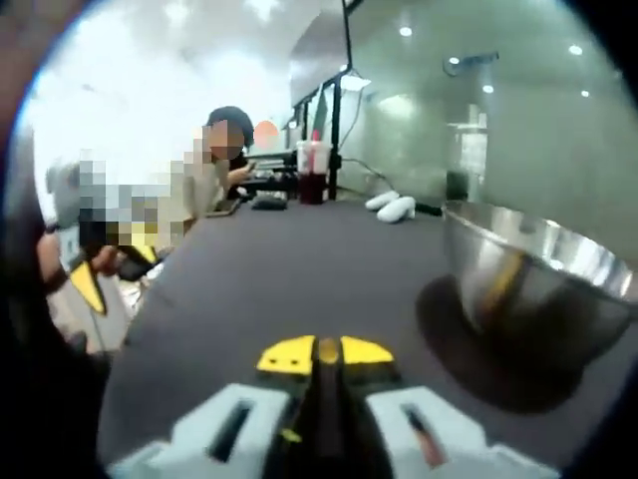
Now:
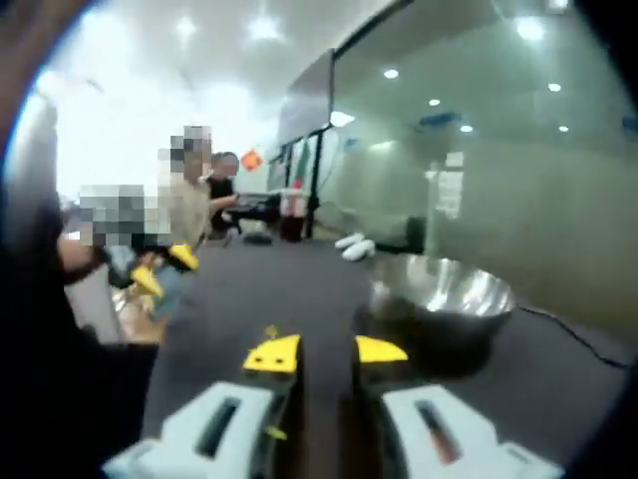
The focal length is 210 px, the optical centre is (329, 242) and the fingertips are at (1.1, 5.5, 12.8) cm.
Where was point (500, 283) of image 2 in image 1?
[613, 256]
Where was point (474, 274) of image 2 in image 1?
[576, 238]
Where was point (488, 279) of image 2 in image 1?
[596, 248]
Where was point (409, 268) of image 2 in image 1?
[502, 224]
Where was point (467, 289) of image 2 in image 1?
[572, 257]
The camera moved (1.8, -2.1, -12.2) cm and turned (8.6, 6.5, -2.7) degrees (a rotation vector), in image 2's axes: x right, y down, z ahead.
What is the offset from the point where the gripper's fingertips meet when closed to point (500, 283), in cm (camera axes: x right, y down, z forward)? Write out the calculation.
Match in image 1: (613, 256)
Lens distortion: too large to triangulate
Depth: about 20.7 cm
Right of the camera: about 23.0 cm
Down from the camera: about 5.5 cm
From the fingertips = (right, down, depth) - fingertips = (23.0, 5.5, 20.7) - (1.1, 5.5, 12.8) = (21.9, 0.0, 7.9) cm
Is that point where the fingertips would close? no
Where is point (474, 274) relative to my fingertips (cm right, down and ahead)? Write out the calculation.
Match in image 1: (576, 238)
Lens distortion: too large to triangulate
Depth: about 25.9 cm
Right of the camera: about 21.8 cm
Down from the camera: about 4.8 cm
From the fingertips = (right, down, depth) - fingertips = (21.8, 4.8, 25.9) - (1.1, 5.5, 12.8) = (20.7, -0.7, 13.1) cm
Is that point where the fingertips would close? no
